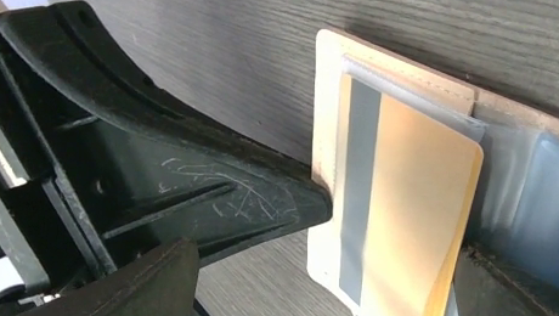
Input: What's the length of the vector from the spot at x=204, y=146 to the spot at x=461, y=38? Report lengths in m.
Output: 0.090
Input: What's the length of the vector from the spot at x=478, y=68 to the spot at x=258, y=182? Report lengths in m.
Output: 0.085
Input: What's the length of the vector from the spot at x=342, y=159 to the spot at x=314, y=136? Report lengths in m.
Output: 0.014
